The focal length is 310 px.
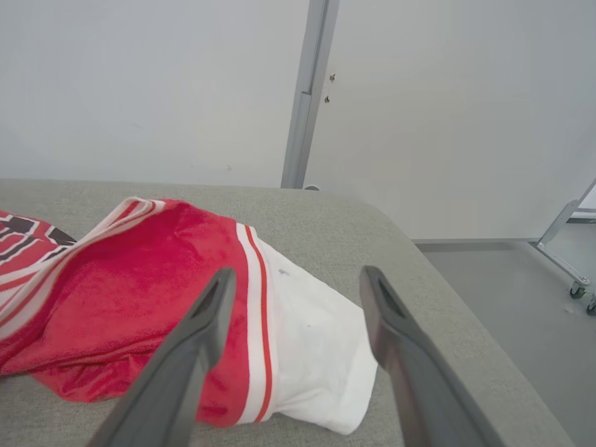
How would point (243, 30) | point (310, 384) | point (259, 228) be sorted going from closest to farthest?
point (310, 384), point (259, 228), point (243, 30)

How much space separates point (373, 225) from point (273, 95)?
0.904 ft

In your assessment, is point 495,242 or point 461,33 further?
point 495,242

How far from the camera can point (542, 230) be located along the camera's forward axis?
1.096 m

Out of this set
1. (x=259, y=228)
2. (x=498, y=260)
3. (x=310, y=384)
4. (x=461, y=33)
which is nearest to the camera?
(x=310, y=384)

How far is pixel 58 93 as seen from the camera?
40.4cm

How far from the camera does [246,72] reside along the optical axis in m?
0.469

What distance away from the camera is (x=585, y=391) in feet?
2.217

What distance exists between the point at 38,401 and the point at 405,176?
75.6cm

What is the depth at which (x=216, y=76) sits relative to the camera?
0.459 m

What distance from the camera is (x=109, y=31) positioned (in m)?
0.387

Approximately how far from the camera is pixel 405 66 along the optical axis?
23.57 inches

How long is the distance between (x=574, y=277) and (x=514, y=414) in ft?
3.413

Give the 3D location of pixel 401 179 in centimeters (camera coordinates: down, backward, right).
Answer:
(-10.8, -76.1, 25.7)

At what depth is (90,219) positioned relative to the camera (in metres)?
0.282

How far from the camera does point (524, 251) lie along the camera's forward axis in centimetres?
110.7

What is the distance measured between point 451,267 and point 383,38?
2.317 ft

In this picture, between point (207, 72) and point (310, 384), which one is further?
point (207, 72)

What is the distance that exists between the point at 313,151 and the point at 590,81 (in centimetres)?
74.4

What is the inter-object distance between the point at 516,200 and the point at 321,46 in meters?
0.802

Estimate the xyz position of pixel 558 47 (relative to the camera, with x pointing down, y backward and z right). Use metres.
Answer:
(-0.395, -0.668, 0.585)

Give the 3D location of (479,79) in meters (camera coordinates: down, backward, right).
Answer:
(-0.314, -0.665, 0.397)

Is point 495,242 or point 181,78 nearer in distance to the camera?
point 181,78
